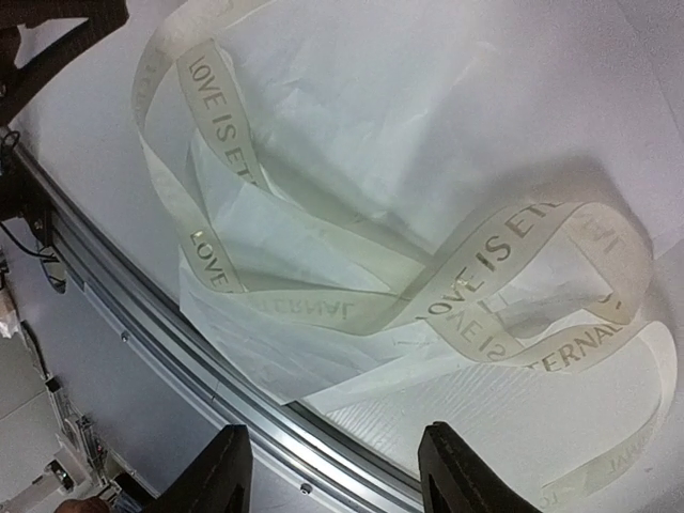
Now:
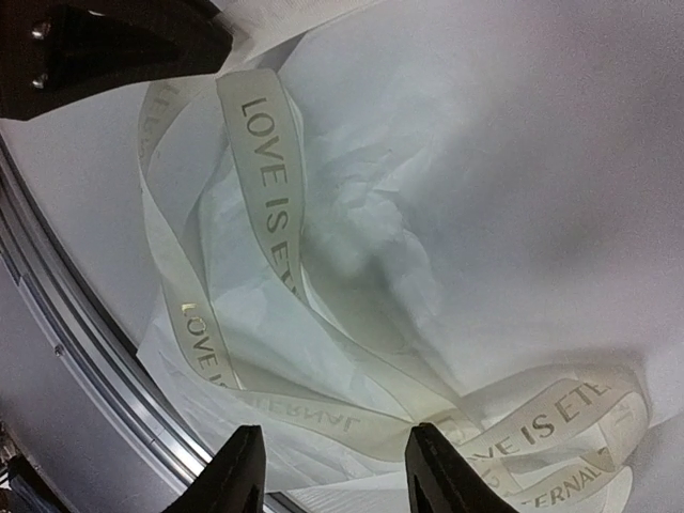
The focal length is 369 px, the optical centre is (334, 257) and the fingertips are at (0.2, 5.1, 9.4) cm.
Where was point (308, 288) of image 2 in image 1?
[270, 182]
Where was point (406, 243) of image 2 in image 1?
[320, 114]
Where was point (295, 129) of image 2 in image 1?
[226, 67]
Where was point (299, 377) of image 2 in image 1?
[293, 272]
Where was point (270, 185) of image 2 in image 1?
[213, 108]
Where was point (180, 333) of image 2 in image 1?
[193, 262]
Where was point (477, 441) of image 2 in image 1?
[436, 279]
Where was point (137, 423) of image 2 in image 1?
[195, 382]
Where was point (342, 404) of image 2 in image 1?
[333, 289]
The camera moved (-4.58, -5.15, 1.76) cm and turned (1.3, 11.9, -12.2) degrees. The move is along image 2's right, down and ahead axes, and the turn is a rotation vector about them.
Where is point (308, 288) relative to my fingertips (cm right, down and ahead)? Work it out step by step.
In image 1: (270, 182)
Lens distortion: small
With the camera's turn undone = (270, 182) rotated by (-1.3, -11.9, 12.2) degrees = (206, 166)
Disparity in y = 166 - 288 = -122 px
Pixels from centre = 166 - 257 = -91 px
Depth = (focal length * move down - pixels from centre * move ahead) / disparity = (369 * (-5.15) - (-91) * 1.76) / (-122) = (-1900.35 - (-160.16)) / (-122) = -1740.19 / (-122) = 14.3 cm
Right of the camera = (x - centre x) * depth / focal length = (308 - 334) * 14.3 / 369 = -1.0 cm
Down from the camera = (y - centre y) * depth / focal length = (288 - 257) * 14.3 / 369 = 1.2 cm
From the fingertips = (right, down, depth) - fingertips = (-1.0, 1.2, 14.3) - (0.2, 5.1, 9.4) = (-1.2, -3.9, 4.9) cm
Would the fingertips close on that exact spot? no
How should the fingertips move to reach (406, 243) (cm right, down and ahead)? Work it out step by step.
In image 1: (320, 114)
Lens distortion: small
With the camera's turn undone = (320, 114) rotated by (-1.3, -11.9, 12.2) degrees = (273, 113)
Disparity in x = 273 - 406 = -133 px
Pixels from centre = 273 - 334 = -61 px
Depth = (focal length * move right - pixels from centre * move ahead) / disparity = (369 * (-4.58) - (-61) * 1.76) / (-133) = (-1690.02 - (-107.36)) / (-133) = -1582.66 / (-133) = 11.9 cm
Right of the camera = (x - centre x) * depth / focal length = (406 - 334) * 11.9 / 369 = 2.3 cm
Down from the camera = (y - centre y) * depth / focal length = (243 - 257) * 11.9 / 369 = -0.5 cm
From the fingertips = (right, down, depth) - fingertips = (2.3, -0.5, 11.9) - (0.2, 5.1, 9.4) = (2.1, -5.6, 2.5) cm
Would the fingertips close on that exact spot? no
